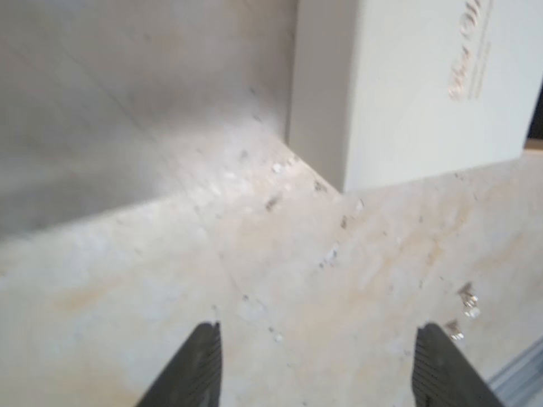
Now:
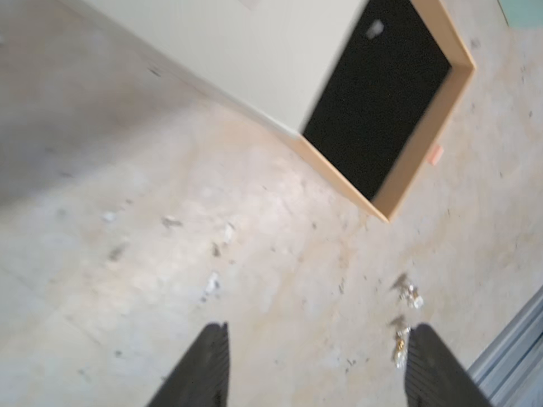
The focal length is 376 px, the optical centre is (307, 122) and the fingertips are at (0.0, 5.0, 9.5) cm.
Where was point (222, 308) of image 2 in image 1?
[332, 278]
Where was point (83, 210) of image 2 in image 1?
[260, 157]
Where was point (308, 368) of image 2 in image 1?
[375, 349]
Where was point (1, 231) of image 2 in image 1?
[195, 160]
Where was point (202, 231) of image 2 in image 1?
[339, 202]
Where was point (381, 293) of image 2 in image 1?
[448, 296]
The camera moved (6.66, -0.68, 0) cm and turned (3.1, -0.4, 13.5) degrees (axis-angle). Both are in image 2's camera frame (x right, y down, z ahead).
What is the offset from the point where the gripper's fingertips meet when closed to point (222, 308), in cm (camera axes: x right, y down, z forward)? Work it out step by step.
Match in image 1: (332, 278)
Lens distortion: small
Corrected for the turn = (332, 278) rotated by (-3.1, 0.4, -13.5) degrees = (374, 292)
Disparity in x = 374 - 222 = 152 px
Pixels from centre = 374 - 307 = 67 px
Depth = (focal length * move right - pixels from centre * move ahead) / disparity = (376 * 6.66 - 67 * 0) / 152 = (2504.16 - 0) / 152 = 2504.16 / 152 = 16.5 cm
Right of the camera: about -3.7 cm
Down from the camera: about 7.6 cm
From the fingertips = (right, down, depth) - fingertips = (-3.7, 7.6, 16.5) - (0.0, 5.0, 9.5) = (-3.7, 2.6, 7.0) cm
Between the fingers? no
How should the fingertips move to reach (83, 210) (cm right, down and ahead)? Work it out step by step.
Match in image 1: (260, 157)
Lens distortion: small
Corrected for the turn = (260, 157) rotated by (-3.1, 0.4, -13.5) degrees = (274, 187)
Disparity in x = 274 - 83 = 191 px
Pixels from centre = 274 - 307 = -33 px
Depth = (focal length * move right - pixels from centre * move ahead) / disparity = (376 * 6.66 - (-33) * 0) / 191 = (2504.16 - 0) / 191 = 2504.16 / 191 = 13.1 cm
Right of the camera: about -7.9 cm
Down from the camera: about 2.9 cm
From the fingertips = (right, down, depth) - fingertips = (-7.9, 2.9, 13.1) - (0.0, 5.0, 9.5) = (-7.9, -2.1, 3.6) cm
Between the fingers? no
